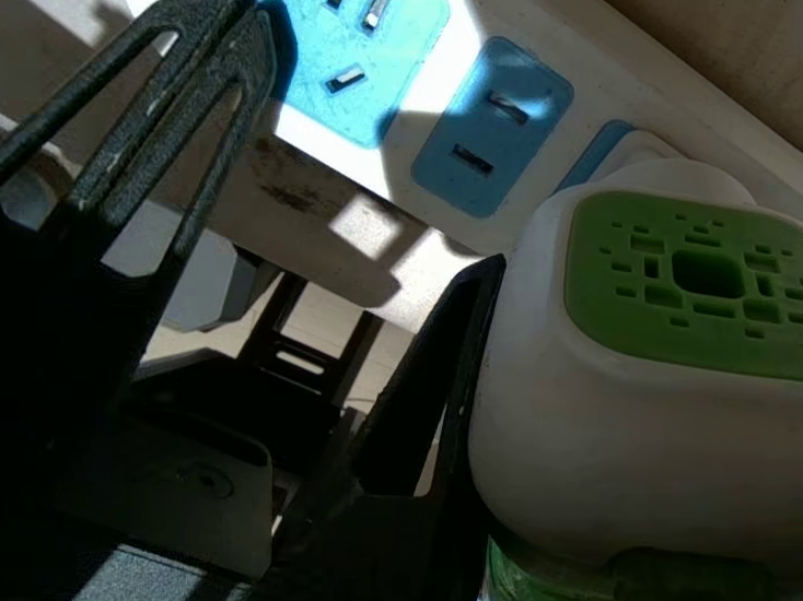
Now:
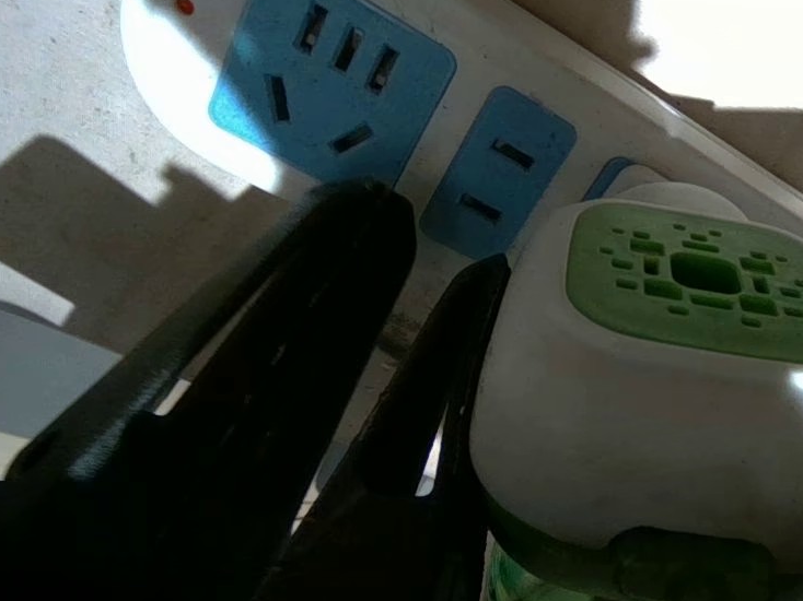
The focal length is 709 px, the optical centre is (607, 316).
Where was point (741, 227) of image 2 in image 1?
on the gripper
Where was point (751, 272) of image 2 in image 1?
on the gripper
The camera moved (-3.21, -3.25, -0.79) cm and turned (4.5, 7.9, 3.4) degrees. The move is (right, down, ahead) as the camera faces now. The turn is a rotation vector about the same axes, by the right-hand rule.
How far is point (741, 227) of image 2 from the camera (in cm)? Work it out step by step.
Match in image 1: it moves with the camera, so can't triangulate
Depth: about 9.7 cm
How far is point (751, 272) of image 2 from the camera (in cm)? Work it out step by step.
Match in image 1: it moves with the camera, so can't triangulate
Depth: about 8.9 cm
